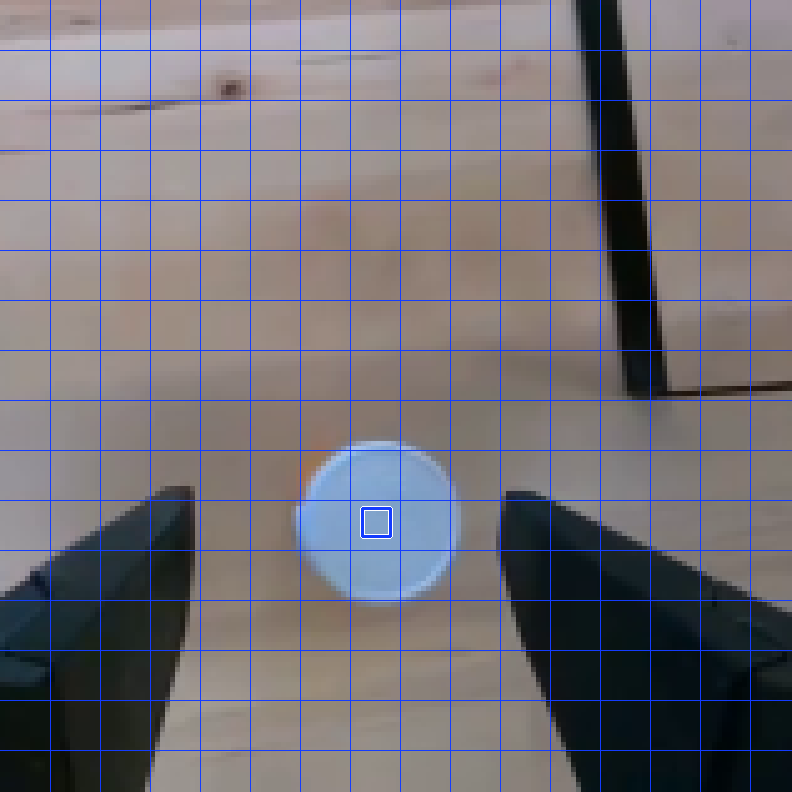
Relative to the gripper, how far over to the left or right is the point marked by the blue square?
My estimate is 3 mm right.
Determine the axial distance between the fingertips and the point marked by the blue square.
Approximately 6 mm.
